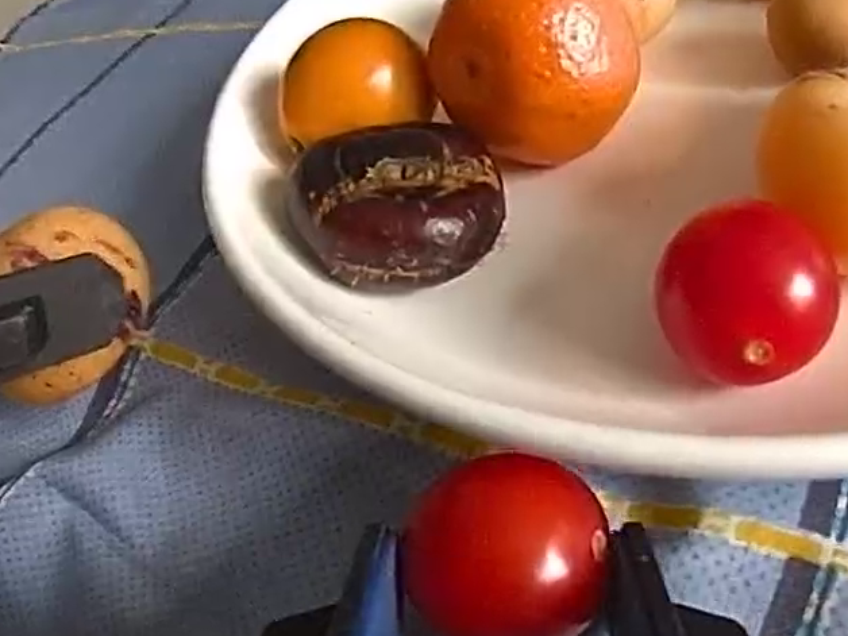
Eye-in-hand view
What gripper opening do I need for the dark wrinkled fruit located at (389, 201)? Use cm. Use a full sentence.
Edge to edge, the dark wrinkled fruit located at (389, 201) spans 4.3 cm.
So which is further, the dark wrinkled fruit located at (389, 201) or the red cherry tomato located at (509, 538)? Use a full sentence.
Between the dark wrinkled fruit located at (389, 201) and the red cherry tomato located at (509, 538), the one lying at greater depth is the dark wrinkled fruit.
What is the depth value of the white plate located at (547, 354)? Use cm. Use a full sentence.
The camera is separated from the white plate located at (547, 354) by 15.5 cm.
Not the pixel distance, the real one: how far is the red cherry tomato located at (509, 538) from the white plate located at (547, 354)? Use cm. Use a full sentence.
The 3D distance between the red cherry tomato located at (509, 538) and the white plate located at (547, 354) comes to 5.0 cm.
